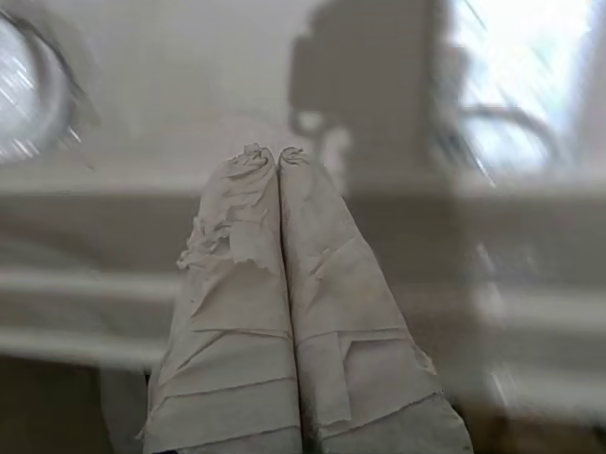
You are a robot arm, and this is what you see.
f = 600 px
Q: Which is nearer to the camera, would you say: point (99,150) or point (130,328)?
Options: point (130,328) | point (99,150)
A: point (130,328)
Q: What's the camera's distance to point (75,95)?
Options: 55.1 cm | 92.0 cm
A: 55.1 cm
Q: For my depth test, please say which of point (97,75) and point (472,252) is the farther object.
Options: point (97,75) | point (472,252)
A: point (97,75)
Q: Camera distance of point (235,40)?
Options: 28.6 cm | 150.5 cm | 86.5 cm | 49.7 cm
A: 49.7 cm
Q: At what distance from the camera does point (512,247) appear?
Options: 46.4 cm | 30.4 cm
A: 46.4 cm
